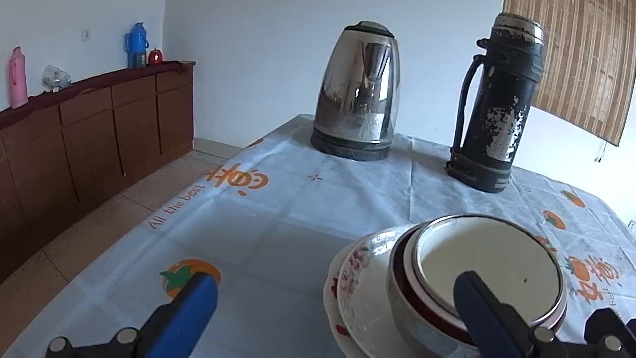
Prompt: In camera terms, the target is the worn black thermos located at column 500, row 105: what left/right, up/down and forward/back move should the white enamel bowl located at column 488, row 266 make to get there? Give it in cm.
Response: right: 17.1, up: 20.4, forward: 23.2

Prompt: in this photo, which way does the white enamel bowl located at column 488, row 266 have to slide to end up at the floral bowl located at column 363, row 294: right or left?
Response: left

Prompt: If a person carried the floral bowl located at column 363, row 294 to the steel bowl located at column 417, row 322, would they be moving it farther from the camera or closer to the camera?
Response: closer

